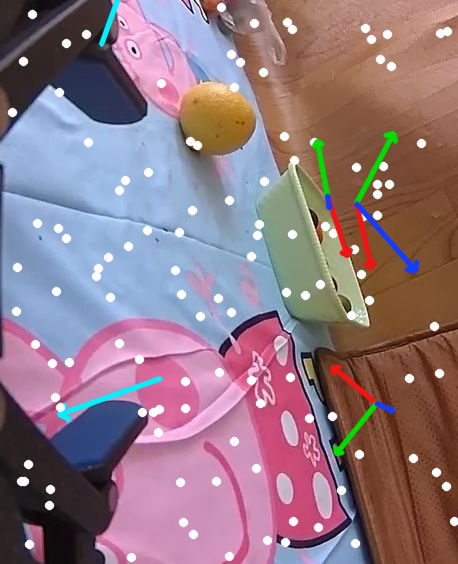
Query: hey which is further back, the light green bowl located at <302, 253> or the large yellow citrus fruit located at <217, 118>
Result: light green bowl
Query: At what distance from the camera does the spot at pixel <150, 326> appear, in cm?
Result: 27.6
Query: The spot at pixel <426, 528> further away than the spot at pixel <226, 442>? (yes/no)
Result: yes
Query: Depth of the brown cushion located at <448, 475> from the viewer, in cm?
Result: 52.9
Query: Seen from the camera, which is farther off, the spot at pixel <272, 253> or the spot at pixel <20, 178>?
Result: spot at pixel <272, 253>
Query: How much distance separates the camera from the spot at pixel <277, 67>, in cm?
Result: 72.3
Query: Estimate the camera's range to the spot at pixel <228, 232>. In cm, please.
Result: 41.9
